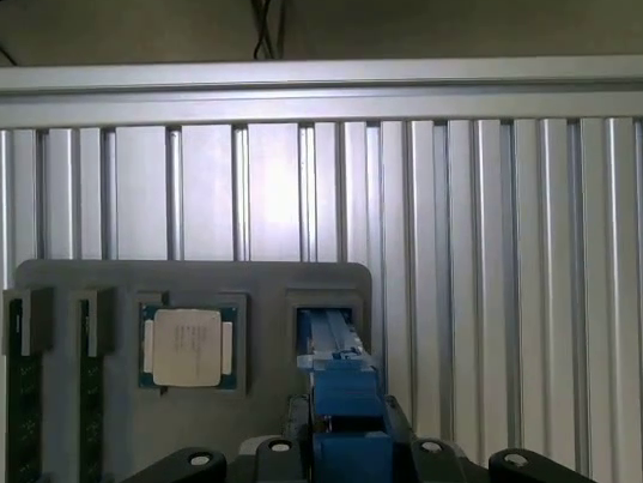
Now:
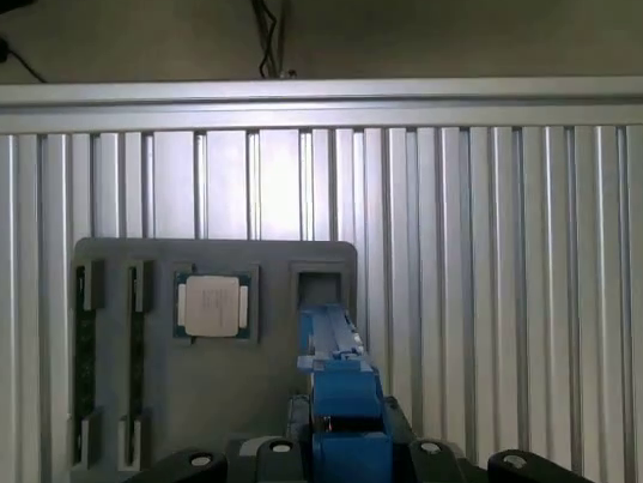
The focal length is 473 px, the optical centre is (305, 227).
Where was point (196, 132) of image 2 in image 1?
[170, 127]
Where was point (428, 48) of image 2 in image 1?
[438, 40]
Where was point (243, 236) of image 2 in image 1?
[229, 257]
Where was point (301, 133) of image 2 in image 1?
[300, 128]
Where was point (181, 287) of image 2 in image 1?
[148, 323]
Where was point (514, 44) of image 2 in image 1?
[530, 35]
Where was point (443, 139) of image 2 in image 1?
[479, 134]
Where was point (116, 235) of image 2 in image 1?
[69, 256]
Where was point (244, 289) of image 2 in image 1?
[228, 326]
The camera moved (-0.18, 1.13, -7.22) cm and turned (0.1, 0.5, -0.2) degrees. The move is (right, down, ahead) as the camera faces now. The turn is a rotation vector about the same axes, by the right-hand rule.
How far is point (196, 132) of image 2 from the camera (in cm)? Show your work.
Match in image 1: (170, 127)
Lens distortion: small
Without the rotation = (170, 127) rotated by (-0.1, -0.5, 0.2) degrees = (166, 127)
Disparity in x = 166 - 196 = -30 px
Pixels from centre = 166 - 305 = -139 px
Depth = (focal length * move right - pixels from centre * move ahead) / disparity = (473 * (-0.18) - (-139) * (-7.22)) / (-30) = (-85.14 - 1003.58) / (-30) = -1088.72 / (-30) = 36.3 cm
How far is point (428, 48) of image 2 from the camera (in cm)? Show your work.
Match in image 1: (438, 40)
Lens distortion: small
Without the rotation = (438, 40) rotated by (-0.1, -0.5, 0.2) degrees = (434, 42)
Disparity in x = 434 - 428 = 6 px, too small to triangulate
Depth by eye ~ 118.5 cm
